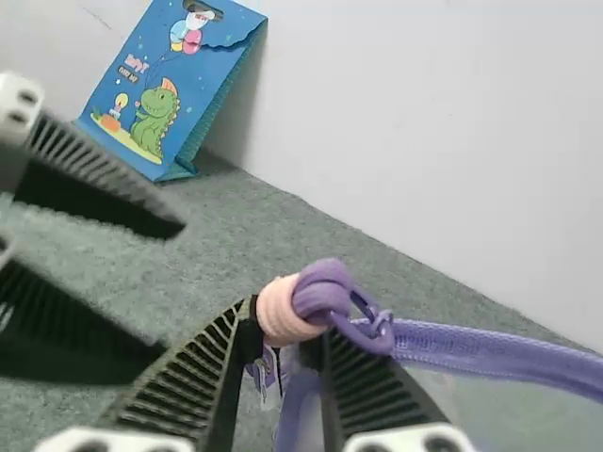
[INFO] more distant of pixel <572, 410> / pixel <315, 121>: pixel <315, 121>
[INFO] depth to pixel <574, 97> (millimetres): 422
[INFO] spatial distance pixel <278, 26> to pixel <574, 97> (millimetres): 361
